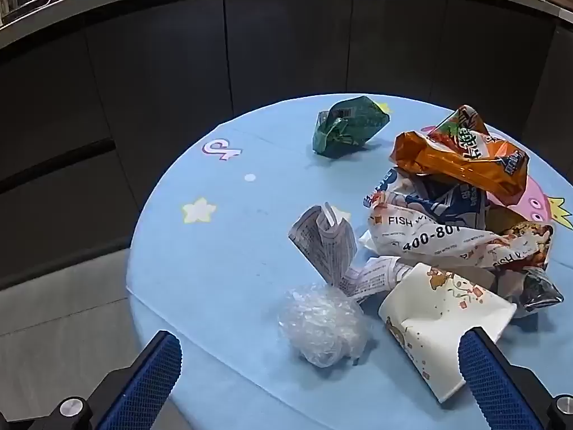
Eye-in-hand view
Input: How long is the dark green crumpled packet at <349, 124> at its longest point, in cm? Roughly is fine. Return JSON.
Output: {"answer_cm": 10}
